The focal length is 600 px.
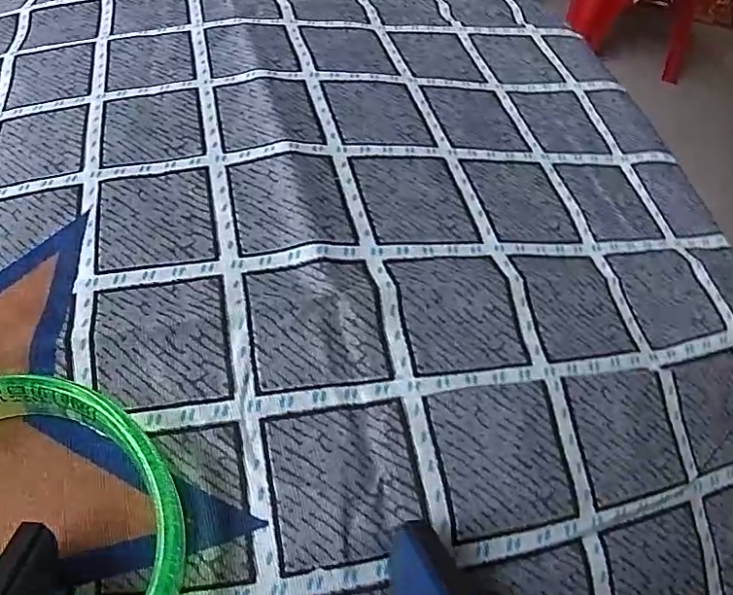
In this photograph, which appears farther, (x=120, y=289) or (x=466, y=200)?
(x=466, y=200)

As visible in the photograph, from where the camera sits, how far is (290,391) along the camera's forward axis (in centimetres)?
13.8

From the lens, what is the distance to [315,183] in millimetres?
178

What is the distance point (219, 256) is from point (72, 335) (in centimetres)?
4.5

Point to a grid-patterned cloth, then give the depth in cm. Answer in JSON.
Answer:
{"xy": [433, 204], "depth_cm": 18.3}

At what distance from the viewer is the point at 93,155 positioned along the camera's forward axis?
0.568ft

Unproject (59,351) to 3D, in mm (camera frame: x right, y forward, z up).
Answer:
(-74, 132, -12)

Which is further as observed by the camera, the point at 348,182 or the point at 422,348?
the point at 348,182

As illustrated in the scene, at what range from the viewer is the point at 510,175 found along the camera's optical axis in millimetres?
200

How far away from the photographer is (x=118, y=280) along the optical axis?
148 mm

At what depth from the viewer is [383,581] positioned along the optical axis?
11.5 cm

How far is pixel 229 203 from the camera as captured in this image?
16.9 cm

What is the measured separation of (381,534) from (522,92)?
187mm

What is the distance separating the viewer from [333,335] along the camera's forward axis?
148mm

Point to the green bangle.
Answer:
(19, 515)

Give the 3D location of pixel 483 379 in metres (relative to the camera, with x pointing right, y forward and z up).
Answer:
(0.030, 0.149, -0.020)

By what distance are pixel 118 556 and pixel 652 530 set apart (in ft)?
0.43

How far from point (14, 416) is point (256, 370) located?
6.0 centimetres

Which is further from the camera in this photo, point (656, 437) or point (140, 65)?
point (140, 65)
